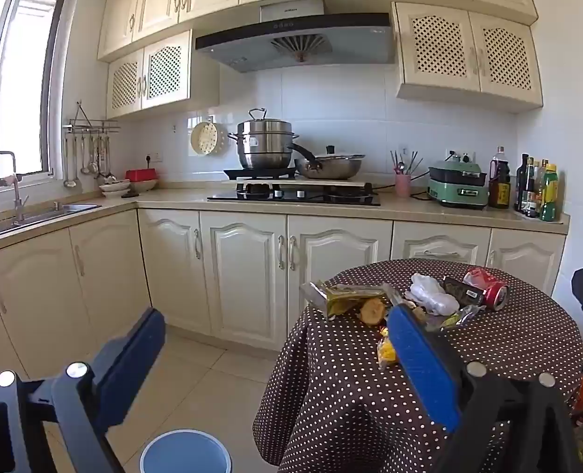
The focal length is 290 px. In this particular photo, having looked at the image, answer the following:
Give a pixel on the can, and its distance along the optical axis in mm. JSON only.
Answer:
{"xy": [490, 289], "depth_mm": 445}

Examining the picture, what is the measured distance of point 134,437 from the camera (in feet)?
2.554

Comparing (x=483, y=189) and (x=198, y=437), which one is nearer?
(x=198, y=437)

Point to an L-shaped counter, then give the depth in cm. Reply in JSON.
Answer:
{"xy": [179, 198], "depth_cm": 133.3}

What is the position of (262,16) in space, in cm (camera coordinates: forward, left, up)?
(107.4, 12.4, 105.0)

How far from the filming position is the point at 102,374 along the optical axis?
7.0 cm

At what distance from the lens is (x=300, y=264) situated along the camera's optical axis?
3.756 feet

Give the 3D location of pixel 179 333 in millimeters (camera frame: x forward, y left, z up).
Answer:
(1482, 626, -556)

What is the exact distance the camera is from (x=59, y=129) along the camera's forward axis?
3.973ft

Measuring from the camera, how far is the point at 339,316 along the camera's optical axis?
18.54 inches

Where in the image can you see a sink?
(14, 225)

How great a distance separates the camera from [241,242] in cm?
119.6

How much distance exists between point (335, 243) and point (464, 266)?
50.9cm

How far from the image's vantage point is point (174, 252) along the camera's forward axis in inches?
51.93

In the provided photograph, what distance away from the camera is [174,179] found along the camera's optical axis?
1864 millimetres

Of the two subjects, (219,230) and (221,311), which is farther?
(221,311)

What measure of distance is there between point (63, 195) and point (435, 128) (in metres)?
2.163

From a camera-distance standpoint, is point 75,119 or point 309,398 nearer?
point 309,398

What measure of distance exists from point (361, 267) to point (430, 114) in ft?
3.668

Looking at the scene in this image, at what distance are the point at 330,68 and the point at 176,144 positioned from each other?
1126 millimetres

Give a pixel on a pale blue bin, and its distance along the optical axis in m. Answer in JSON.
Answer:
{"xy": [186, 469], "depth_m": 0.634}
